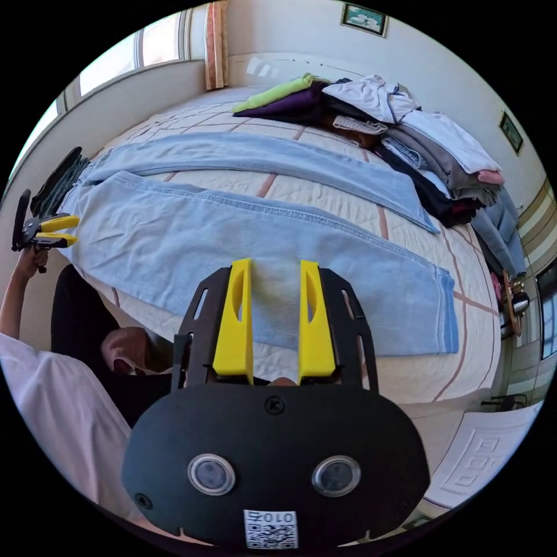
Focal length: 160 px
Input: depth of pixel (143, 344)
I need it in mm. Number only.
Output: 397
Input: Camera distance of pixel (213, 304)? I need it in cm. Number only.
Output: 8.3
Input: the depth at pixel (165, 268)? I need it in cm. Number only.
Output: 15.3
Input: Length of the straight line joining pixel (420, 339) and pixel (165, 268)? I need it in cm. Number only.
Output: 29.6
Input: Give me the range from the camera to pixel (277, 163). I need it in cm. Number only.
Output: 21.9
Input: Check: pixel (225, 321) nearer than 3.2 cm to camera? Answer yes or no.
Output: no
